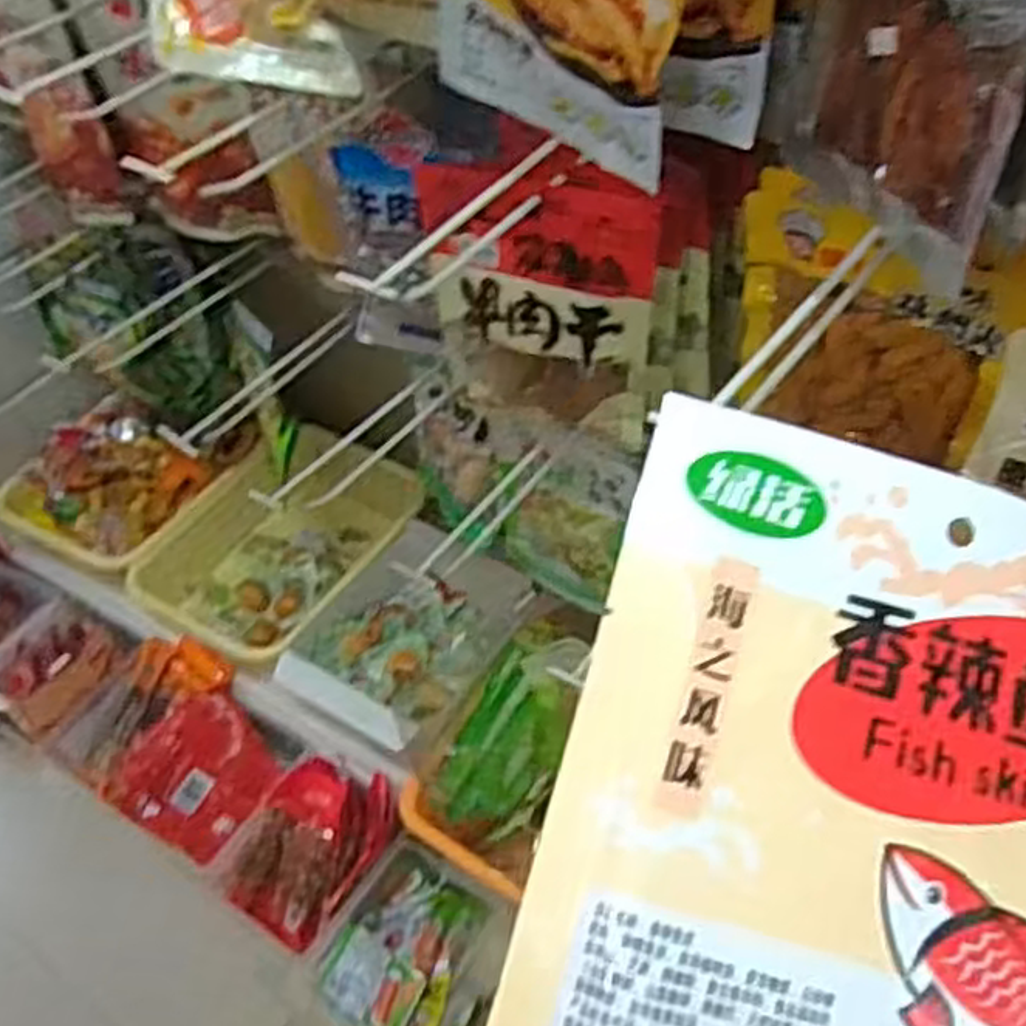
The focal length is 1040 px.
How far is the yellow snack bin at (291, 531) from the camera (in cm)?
146.8
